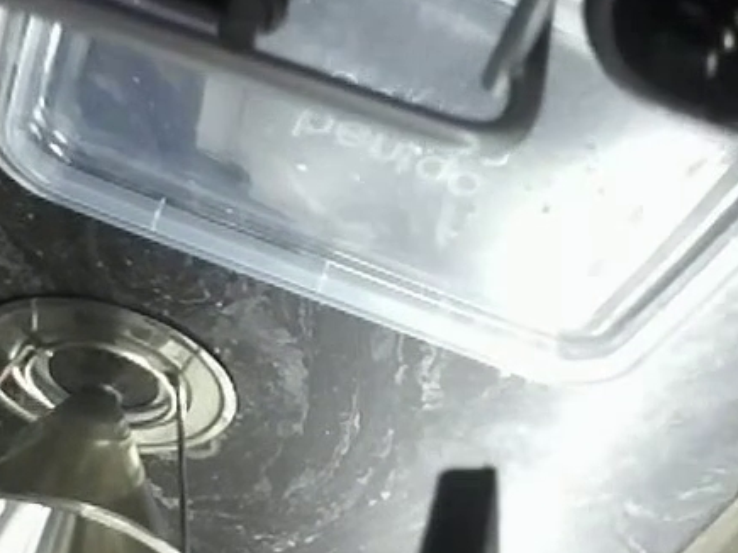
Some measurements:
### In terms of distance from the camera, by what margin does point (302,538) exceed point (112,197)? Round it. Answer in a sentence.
Along the viewing axis, point (302,538) lies beyond point (112,197) by 18 centimeters.

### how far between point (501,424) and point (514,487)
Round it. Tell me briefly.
Straight-line distance, point (501,424) to point (514,487): 5 centimeters.

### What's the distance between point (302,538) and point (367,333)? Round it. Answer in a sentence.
Taking depth into account, point (302,538) and point (367,333) are 17 centimeters apart.

